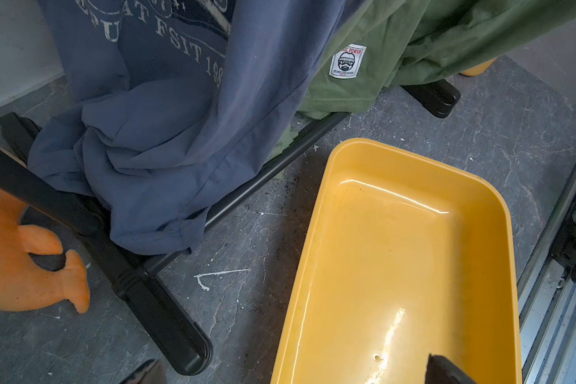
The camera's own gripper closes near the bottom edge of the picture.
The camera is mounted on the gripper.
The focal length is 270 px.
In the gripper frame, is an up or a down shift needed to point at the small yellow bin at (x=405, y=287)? Down
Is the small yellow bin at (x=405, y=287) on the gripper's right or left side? Right
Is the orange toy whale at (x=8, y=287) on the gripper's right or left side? Left
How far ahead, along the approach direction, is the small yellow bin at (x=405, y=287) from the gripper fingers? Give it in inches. About 8.9 inches
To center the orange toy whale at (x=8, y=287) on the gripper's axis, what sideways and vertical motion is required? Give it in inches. Left 11.1 inches; down 3.3 inches
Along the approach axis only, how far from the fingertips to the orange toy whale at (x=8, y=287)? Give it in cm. About 14.9 centimeters
